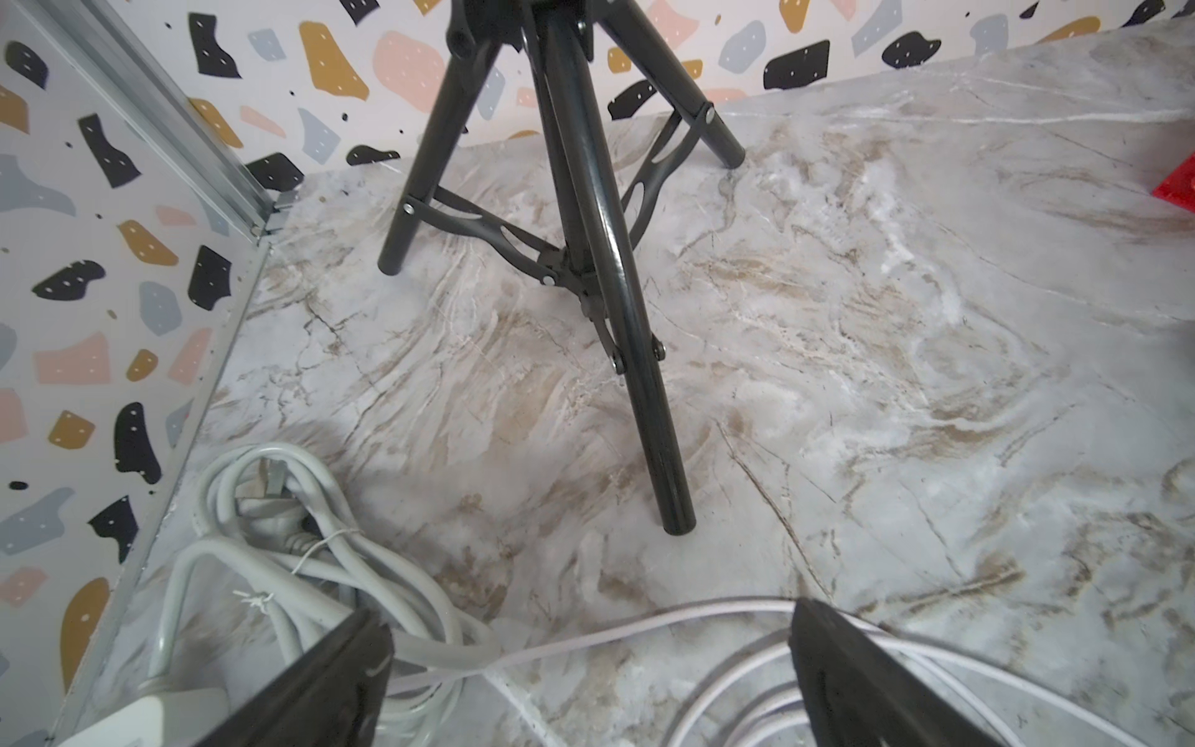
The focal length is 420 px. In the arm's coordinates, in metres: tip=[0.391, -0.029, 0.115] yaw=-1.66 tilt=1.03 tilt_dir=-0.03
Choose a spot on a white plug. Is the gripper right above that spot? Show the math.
White plug: at (168, 719)
Where the gripper would land: (616, 647)
Offset right in the image ≈ -0.172 m
Offset up in the image ≈ -0.022 m
Image right, in the arm's axes = (cos(yaw), sin(yaw)) = (cos(-1.66), sin(-1.66)) = (-0.089, -0.996)
Image up, in the arm's axes = (-sin(yaw), cos(yaw)) = (0.996, -0.089)
Move = offset right · image right + offset up · image up = -0.172 · (-0.089, -0.996) + (-0.022) · (0.996, -0.089) = (-0.007, 0.173) m
New position = tip + move = (0.391, -0.029) + (-0.007, 0.173) = (0.384, 0.144) m
Distance to move = √((-0.007)² + 0.173²) = 0.173 m
Lined up (within 0.02 m)? 0.173 ≥ 0.02, so no
